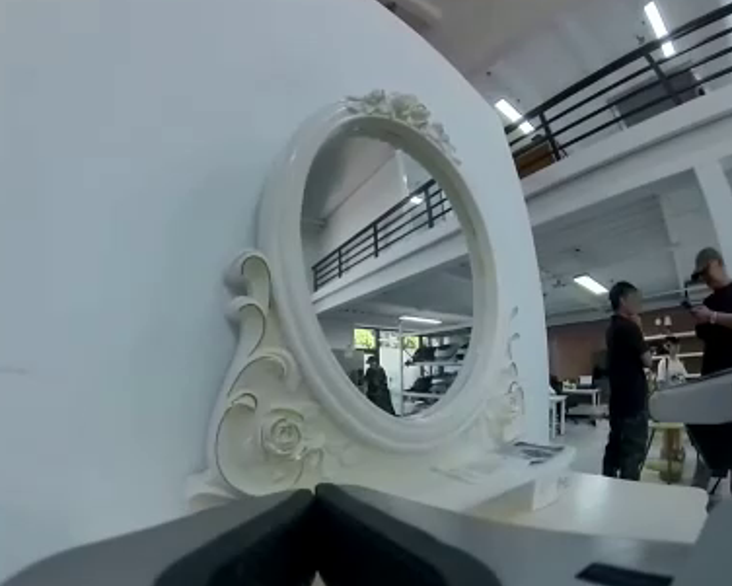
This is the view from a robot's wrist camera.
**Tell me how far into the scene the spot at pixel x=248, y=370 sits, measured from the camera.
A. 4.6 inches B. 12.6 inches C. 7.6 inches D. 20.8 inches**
B.

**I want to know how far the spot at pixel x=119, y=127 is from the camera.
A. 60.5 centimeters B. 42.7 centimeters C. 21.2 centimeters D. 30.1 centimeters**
D.

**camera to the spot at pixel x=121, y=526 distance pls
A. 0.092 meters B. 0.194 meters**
B.

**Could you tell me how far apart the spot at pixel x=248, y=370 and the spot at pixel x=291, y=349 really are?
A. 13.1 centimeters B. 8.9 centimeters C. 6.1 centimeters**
C.

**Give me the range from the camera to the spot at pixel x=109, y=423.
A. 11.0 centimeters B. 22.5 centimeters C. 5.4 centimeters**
B.

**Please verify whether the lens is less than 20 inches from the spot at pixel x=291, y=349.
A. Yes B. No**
A.

